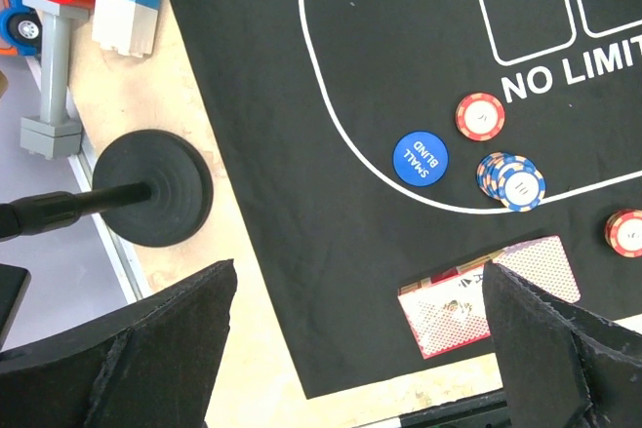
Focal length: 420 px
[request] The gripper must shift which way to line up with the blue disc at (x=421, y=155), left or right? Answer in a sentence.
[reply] Horizontally, the blue disc at (x=421, y=155) is offset from the gripper to the right.
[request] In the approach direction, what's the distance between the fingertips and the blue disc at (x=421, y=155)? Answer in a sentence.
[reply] Along the tool axis, the blue disc at (x=421, y=155) sits beyond the tool tip by 19.9 centimetres.
